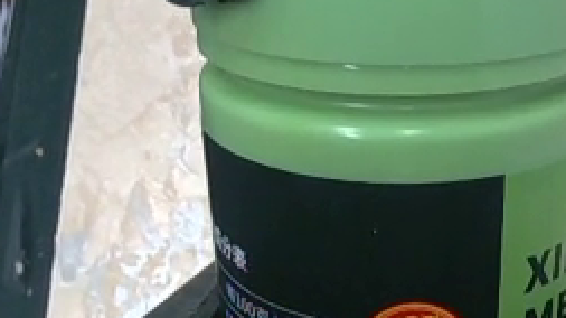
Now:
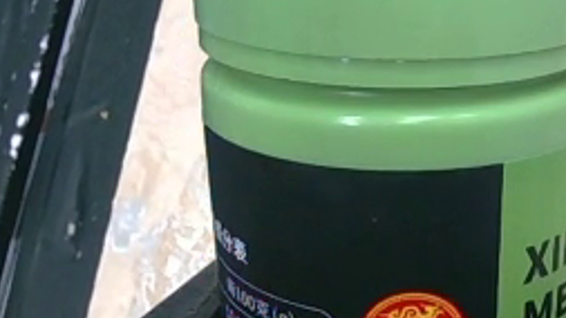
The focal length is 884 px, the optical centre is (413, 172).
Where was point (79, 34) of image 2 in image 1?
[5, 74]
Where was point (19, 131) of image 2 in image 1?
out of view
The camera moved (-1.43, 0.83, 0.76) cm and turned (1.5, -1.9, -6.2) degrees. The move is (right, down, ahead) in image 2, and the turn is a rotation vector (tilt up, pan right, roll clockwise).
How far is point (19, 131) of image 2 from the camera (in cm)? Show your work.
Match in image 1: out of view, so can't triangulate
Depth ≈ 32.5 cm
